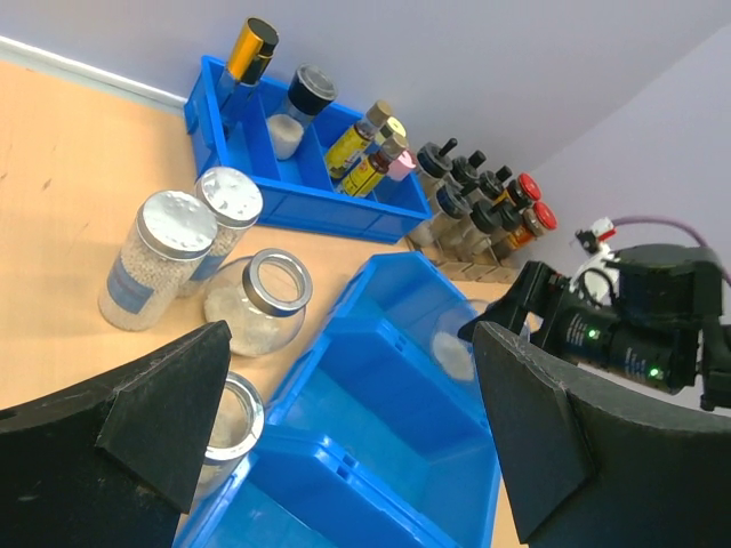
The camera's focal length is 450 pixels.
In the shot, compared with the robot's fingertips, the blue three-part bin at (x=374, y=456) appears lower.
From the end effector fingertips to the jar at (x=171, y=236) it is 23 cm.
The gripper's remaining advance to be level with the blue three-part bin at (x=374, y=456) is 9 cm.
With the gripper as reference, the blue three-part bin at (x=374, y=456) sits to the right.
